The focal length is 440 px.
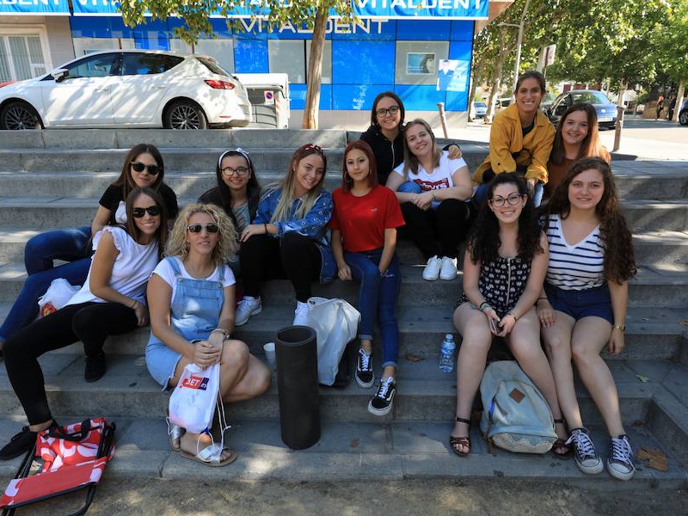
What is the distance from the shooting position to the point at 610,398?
8.30 feet

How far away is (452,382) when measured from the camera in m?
2.89

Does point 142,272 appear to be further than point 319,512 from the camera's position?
Yes

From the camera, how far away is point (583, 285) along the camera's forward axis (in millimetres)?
2836

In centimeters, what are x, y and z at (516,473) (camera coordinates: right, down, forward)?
(93, 116, 238)

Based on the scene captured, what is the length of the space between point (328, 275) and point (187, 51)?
1377cm

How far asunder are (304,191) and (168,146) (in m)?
3.98

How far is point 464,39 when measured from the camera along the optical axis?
46.2 ft

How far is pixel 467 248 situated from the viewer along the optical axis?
9.50 ft

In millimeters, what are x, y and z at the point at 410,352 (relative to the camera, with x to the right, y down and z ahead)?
(482, 679, 3194)

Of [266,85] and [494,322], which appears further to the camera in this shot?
[266,85]

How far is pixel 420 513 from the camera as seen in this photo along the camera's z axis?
7.26 ft

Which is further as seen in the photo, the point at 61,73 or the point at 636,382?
the point at 61,73

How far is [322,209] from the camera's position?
3183mm

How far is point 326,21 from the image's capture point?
811 centimetres

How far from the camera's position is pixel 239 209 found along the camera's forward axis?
340 cm

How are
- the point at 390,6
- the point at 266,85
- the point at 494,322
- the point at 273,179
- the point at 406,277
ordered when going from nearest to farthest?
the point at 494,322 < the point at 406,277 < the point at 273,179 < the point at 266,85 < the point at 390,6

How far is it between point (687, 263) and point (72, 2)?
15.9 meters

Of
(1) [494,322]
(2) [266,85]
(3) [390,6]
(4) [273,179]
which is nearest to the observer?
(1) [494,322]

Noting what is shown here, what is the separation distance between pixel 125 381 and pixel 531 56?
2766 centimetres

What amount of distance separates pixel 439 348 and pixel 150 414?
6.48 ft

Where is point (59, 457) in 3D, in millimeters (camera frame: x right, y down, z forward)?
(-1544, 1083, 2459)

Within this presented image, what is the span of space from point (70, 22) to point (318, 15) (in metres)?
10.5
